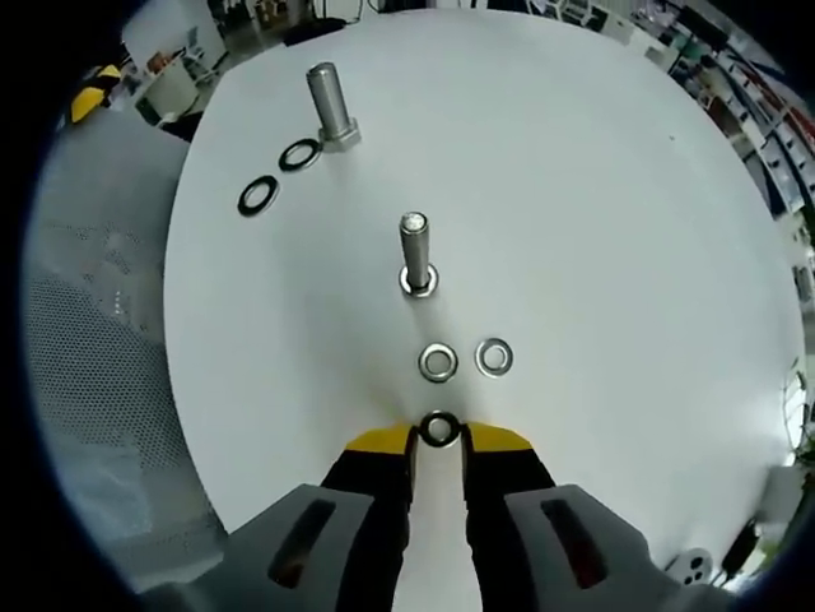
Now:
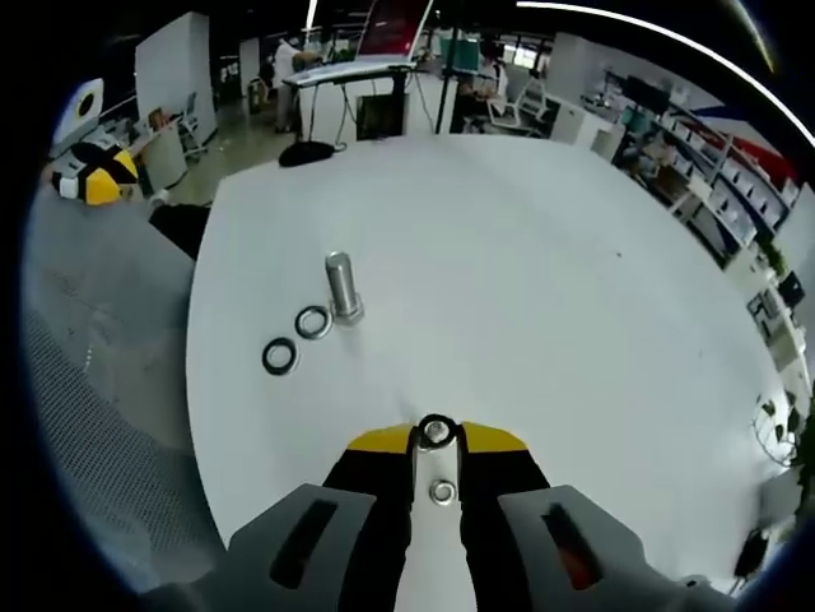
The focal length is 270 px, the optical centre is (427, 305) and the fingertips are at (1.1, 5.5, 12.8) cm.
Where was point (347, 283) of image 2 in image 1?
[335, 98]
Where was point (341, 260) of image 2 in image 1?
[326, 66]
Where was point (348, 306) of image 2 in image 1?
[339, 127]
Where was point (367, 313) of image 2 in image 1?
[363, 142]
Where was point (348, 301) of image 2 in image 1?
[339, 122]
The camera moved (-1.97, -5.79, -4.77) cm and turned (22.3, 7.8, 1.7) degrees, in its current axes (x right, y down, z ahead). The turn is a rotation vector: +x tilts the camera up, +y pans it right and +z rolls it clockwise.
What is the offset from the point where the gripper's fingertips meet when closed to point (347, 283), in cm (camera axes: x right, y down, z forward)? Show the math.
Same point in image 1: (335, 98)
Lens distortion: too large to triangulate
Depth ≈ 20.0 cm
Right of the camera ≈ -6.2 cm
Down from the camera ≈ -1.7 cm
Offset = (right, down, depth) - fingertips = (-6.2, -1.7, 20.0) - (1.1, 5.5, 12.8) = (-7.3, -7.2, 7.2) cm
If I closed now, would that point be between the fingertips? no
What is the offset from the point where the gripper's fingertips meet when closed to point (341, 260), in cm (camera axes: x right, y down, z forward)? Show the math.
Same point in image 1: (326, 66)
Lens distortion: too large to triangulate
Depth ≈ 18.5 cm
Right of the camera ≈ -6.2 cm
Down from the camera ≈ -3.2 cm
Offset = (right, down, depth) - fingertips = (-6.2, -3.2, 18.5) - (1.1, 5.5, 12.8) = (-7.3, -8.7, 5.7) cm
If I closed now, would that point be between the fingertips? no
